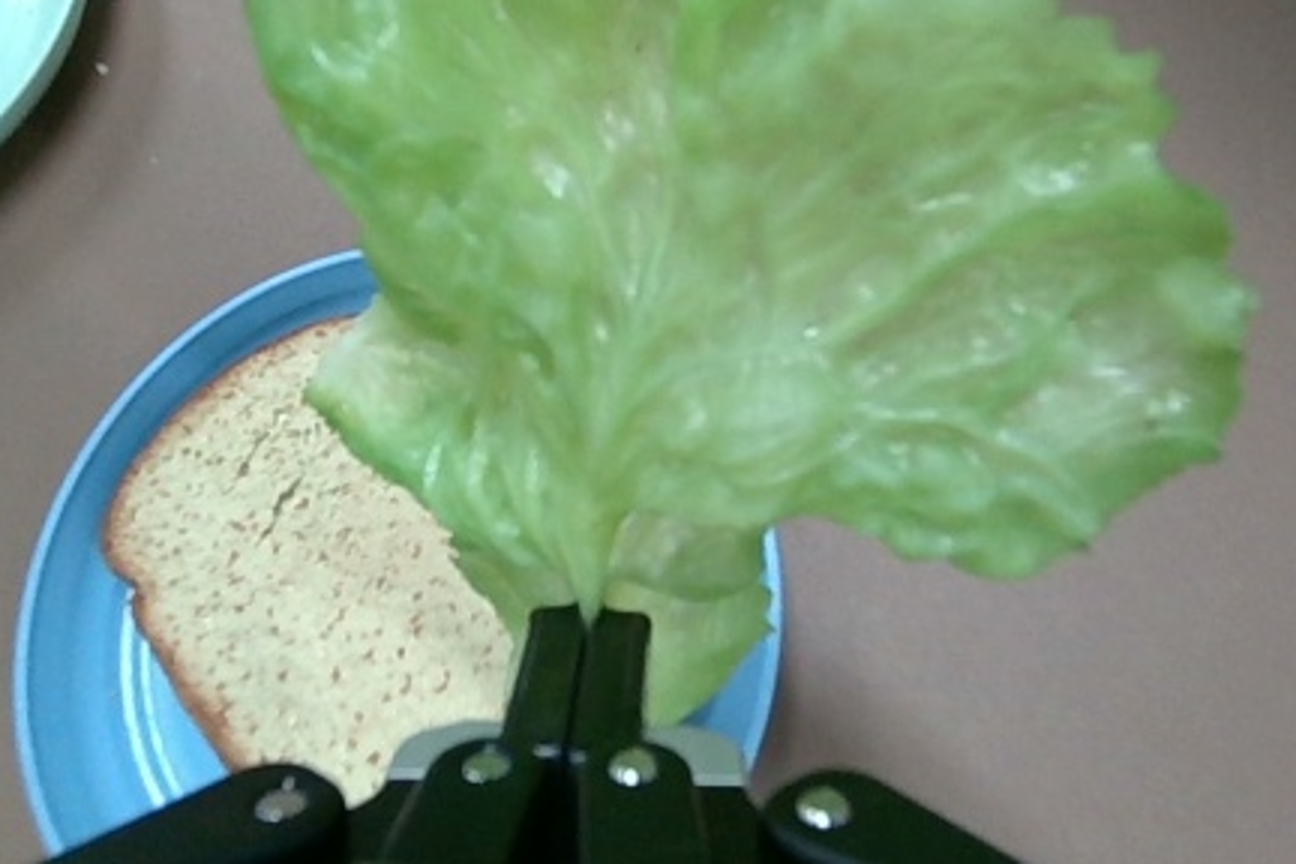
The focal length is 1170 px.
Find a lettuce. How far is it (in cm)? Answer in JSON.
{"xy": [766, 220], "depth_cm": 14.0}
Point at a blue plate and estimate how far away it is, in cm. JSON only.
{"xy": [112, 751], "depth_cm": 29.4}
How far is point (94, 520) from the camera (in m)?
0.31
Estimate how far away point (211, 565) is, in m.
0.30
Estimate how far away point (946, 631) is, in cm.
30.6
